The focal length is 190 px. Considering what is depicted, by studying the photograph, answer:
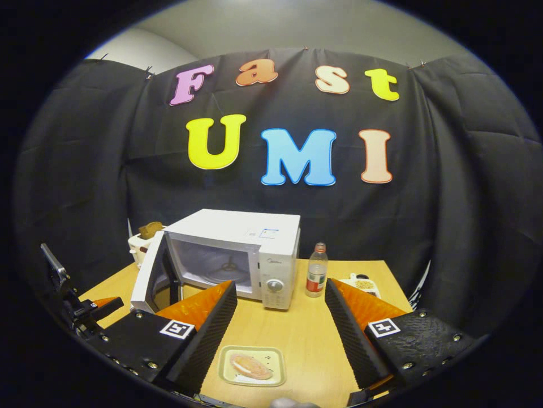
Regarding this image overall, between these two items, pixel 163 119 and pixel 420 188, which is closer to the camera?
pixel 420 188

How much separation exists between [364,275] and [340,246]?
23.1 centimetres

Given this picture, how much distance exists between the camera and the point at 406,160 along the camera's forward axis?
0.670 meters

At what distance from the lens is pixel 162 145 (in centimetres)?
85.3

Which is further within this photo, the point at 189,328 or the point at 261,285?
the point at 261,285

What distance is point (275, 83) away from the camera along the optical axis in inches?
28.54

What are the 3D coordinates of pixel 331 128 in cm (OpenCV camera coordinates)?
(27.0, -39.3, 72.7)

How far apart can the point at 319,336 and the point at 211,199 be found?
2.625ft

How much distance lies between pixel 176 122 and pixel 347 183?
0.979 meters

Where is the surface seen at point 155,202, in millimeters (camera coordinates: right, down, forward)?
(-665, -13, 886)

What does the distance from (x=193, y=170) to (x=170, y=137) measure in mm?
285

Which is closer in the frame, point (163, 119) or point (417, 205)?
point (417, 205)

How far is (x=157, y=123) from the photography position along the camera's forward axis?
0.831 meters

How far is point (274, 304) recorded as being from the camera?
44.5 centimetres

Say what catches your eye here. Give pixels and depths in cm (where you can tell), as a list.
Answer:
- microwave (234, 255)
- tabletop (302, 334): 35.0 cm
- food (251, 366)

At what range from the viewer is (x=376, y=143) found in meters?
0.696

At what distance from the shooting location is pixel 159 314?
2.99 inches

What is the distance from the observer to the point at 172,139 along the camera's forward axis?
2.779 ft
